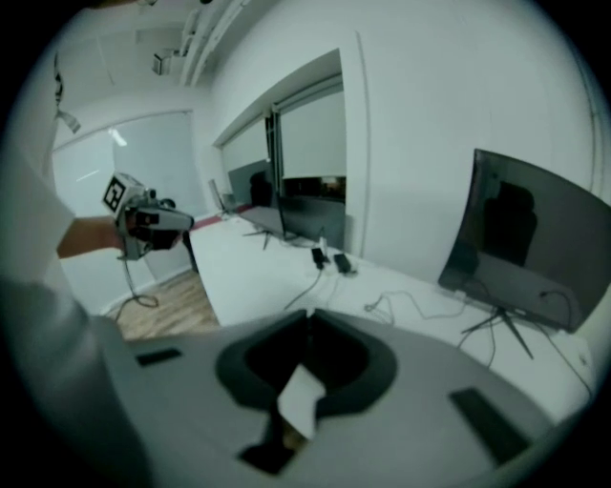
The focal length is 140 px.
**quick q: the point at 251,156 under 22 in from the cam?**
no

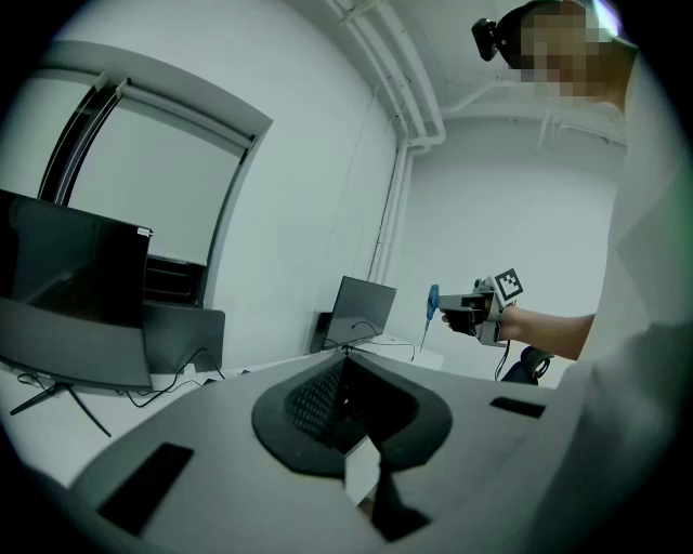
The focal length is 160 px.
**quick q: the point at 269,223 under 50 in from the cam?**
yes

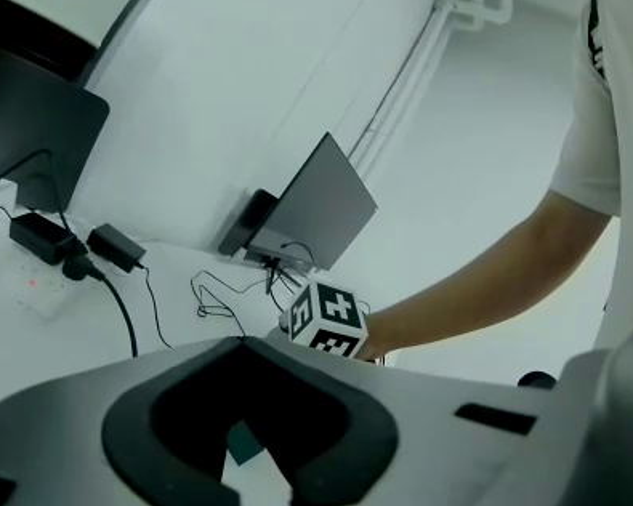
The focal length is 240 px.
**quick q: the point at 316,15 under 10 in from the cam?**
no

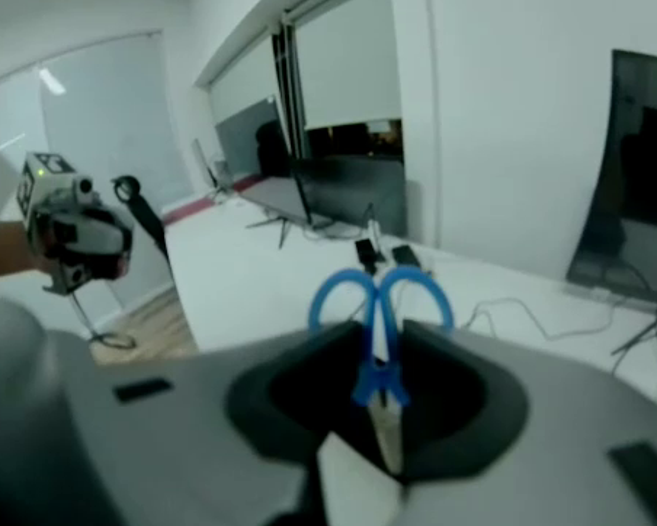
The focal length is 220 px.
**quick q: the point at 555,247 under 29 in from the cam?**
yes

